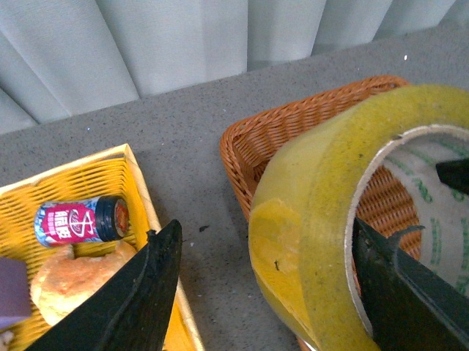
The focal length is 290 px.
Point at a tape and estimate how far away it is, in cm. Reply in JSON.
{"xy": [313, 182], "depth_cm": 8.3}
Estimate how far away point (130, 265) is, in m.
0.075
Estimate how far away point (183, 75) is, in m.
0.402
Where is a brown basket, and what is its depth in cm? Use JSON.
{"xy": [250, 142], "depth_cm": 33.2}
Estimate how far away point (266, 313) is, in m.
0.301
